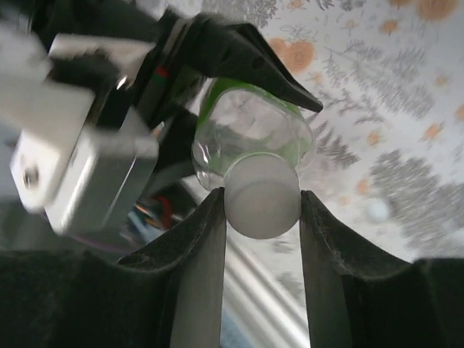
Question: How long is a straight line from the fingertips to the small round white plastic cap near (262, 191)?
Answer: 19 millimeters

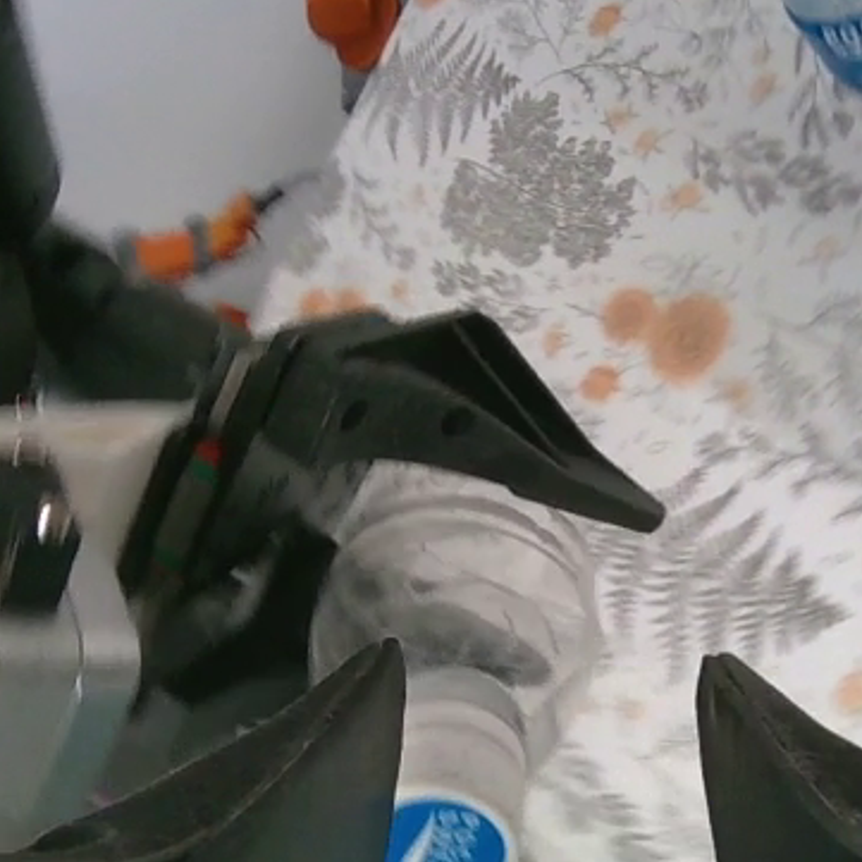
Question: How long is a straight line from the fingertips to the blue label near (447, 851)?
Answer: 42 millimeters

